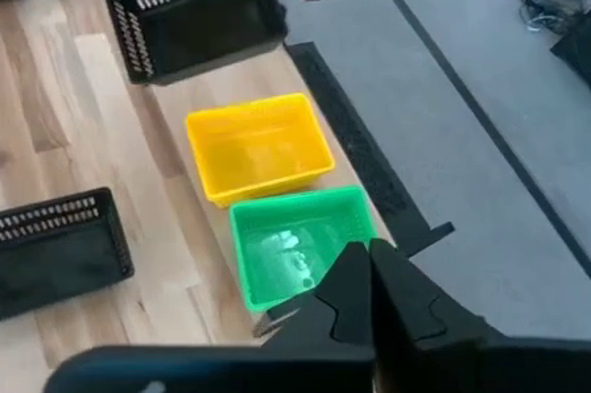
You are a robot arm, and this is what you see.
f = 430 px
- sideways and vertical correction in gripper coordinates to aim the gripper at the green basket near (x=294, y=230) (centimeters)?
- Go 4.2cm to the left and 17.7cm down.
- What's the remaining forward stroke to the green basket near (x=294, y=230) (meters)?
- About 0.377m.
